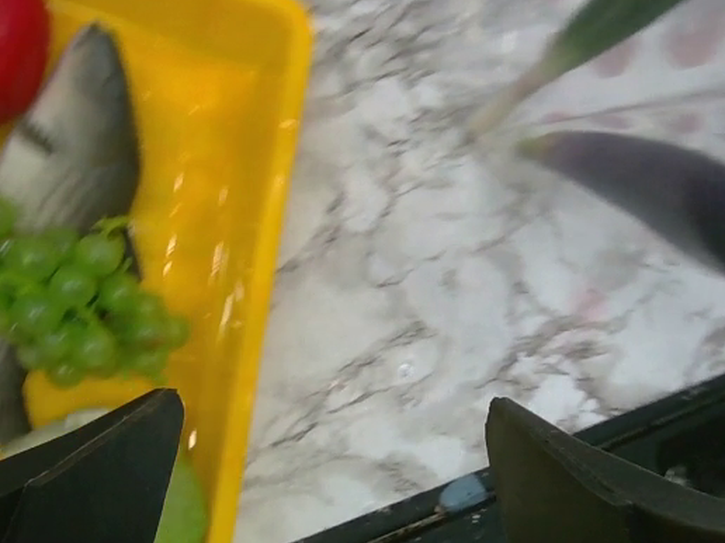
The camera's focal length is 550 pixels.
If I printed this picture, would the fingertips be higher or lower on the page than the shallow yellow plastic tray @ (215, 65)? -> lower
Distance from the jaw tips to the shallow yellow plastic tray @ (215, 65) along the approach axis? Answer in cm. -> 23.1 cm
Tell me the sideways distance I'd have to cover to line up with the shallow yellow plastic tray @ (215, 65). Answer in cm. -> 6.9 cm left
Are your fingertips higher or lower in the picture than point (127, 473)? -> higher
